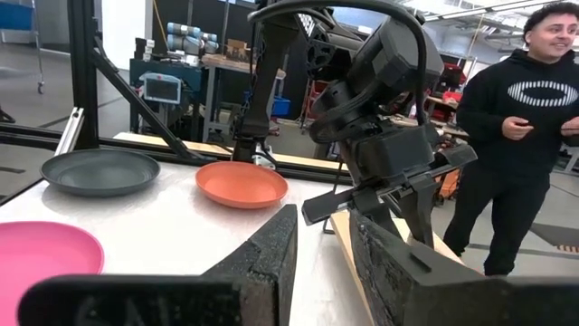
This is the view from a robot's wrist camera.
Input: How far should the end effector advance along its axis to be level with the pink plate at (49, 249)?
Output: 207 mm.
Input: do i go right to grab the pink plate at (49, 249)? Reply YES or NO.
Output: NO
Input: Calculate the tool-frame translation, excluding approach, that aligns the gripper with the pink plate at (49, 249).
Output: 314 mm to the left, 172 mm down.
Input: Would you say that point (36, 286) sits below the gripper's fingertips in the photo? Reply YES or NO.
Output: YES.
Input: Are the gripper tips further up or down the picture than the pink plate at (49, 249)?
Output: Up.
